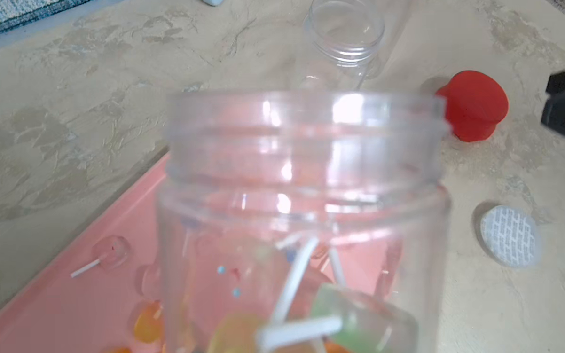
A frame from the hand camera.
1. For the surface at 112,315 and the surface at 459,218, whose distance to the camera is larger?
the surface at 459,218
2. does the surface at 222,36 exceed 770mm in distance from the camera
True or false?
false
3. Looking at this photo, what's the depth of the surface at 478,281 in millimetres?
261mm
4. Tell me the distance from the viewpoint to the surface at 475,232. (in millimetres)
281mm
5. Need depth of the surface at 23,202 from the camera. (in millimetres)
264mm
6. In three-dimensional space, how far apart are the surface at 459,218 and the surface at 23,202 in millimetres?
371mm
